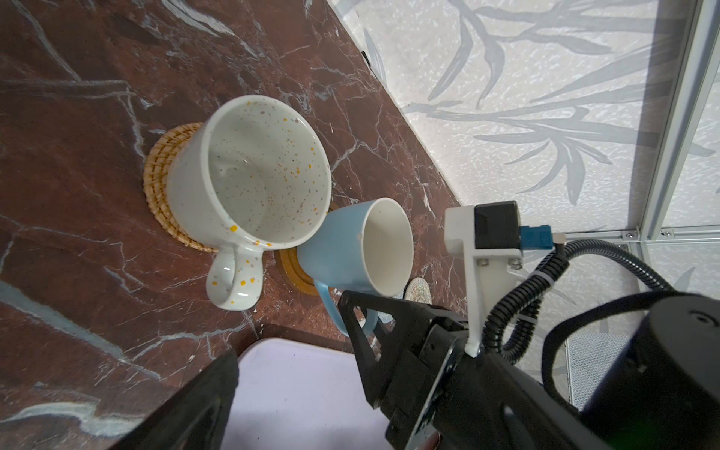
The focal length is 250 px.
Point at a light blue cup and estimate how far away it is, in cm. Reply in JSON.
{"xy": [343, 249], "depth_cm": 21.0}
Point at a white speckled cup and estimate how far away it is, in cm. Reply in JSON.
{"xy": [254, 175], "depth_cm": 23.7}
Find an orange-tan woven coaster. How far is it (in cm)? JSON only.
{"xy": [155, 183], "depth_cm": 19.0}
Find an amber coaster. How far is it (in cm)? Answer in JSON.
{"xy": [290, 268], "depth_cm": 26.6}
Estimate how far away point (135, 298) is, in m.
0.180
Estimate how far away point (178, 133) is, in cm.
20.6
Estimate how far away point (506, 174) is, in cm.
63.2
